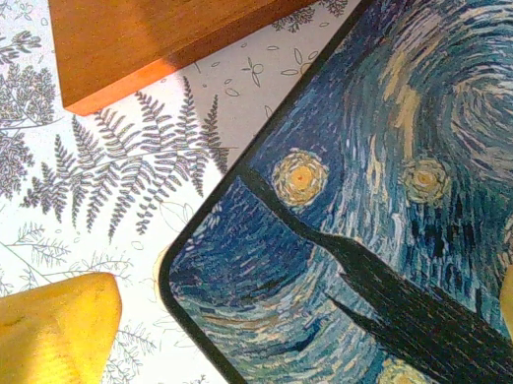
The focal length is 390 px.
(1) How far does the hand need to go straight ahead to be even with the box lid located at (447, 109)?
Solution: around 32 mm
(2) Give the lateral move that would center the gripper on the box lid located at (447, 109).
Solution: right: 39 mm
